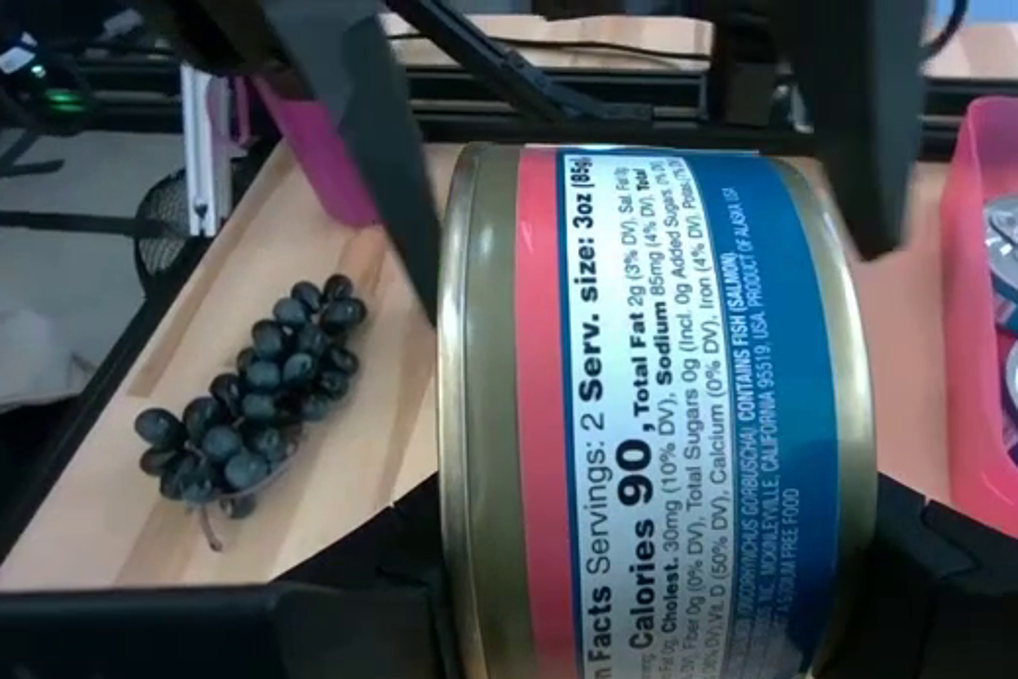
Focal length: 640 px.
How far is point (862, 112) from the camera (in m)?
0.116
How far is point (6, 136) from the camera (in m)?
1.959
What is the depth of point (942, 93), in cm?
45.6
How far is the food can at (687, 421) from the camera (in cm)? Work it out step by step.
Physical span: about 4.5 cm
Opposite edges: (439, 426), (871, 419)
Span in the image = sqrt((871 - 439)^2 + (426 - 419)^2) = 432 px
Depth = focal length * physical span / span in the image = 640 * 4.5 / 432 = 6.7 cm
